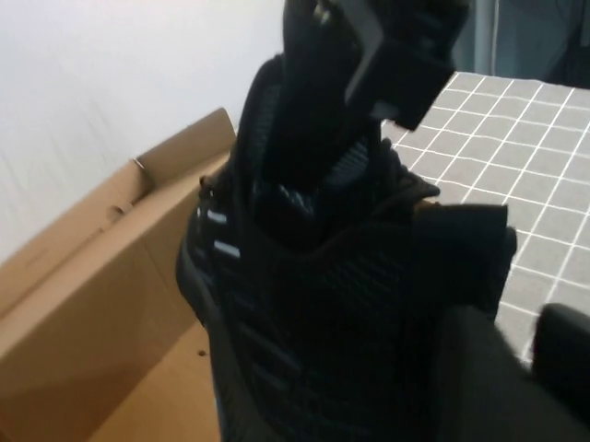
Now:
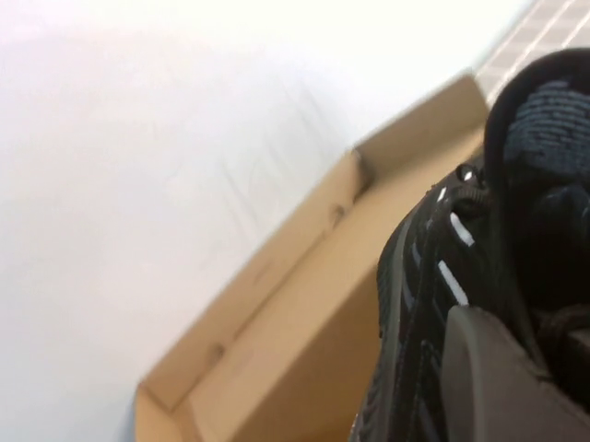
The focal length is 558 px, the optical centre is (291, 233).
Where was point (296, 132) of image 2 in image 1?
[82, 135]
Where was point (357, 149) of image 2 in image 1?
[139, 160]
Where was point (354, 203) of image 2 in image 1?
[133, 205]
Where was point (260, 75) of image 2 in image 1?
[50, 80]
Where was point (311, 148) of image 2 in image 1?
[95, 152]
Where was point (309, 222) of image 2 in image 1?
[87, 218]
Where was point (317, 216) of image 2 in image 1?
[96, 214]
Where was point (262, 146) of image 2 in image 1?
[46, 143]
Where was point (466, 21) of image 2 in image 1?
[244, 69]
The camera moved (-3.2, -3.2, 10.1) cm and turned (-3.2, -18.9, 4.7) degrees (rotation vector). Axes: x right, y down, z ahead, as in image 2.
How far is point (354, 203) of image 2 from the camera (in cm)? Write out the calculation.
In image 1: (133, 205)
Lens distortion: small
With the camera's turn undone = (133, 205) rotated by (3.2, 18.9, -4.7) degrees = (318, 180)
Parallax in x = 318 - 354 = -36 px
Pixels from centre = 318 - 291 = 27 px
Depth = (focal length * move right - pixels from centre * move ahead) / parallax = (558 * (-3.2) - 27 * 10.1) / (-36) = (-1785.6 - 272.7) / (-36) = -2058.3 / (-36) = 57.2 cm
